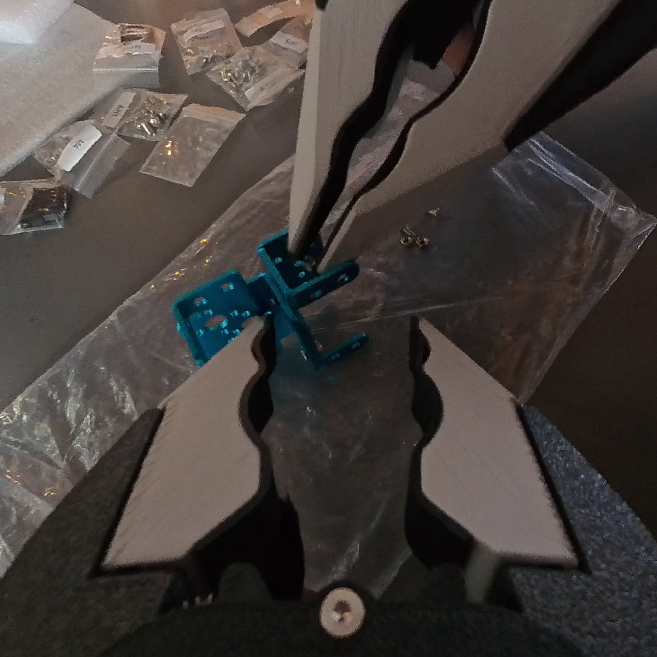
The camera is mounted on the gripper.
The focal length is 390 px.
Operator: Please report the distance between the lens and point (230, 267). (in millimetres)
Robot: 206 mm
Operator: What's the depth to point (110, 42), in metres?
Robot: 0.290 m
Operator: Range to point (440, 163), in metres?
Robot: 0.109 m
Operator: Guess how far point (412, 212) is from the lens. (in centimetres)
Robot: 11.9 cm
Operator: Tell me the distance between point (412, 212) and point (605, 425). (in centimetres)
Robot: 11.3 cm
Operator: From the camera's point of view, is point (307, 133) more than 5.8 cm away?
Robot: Yes
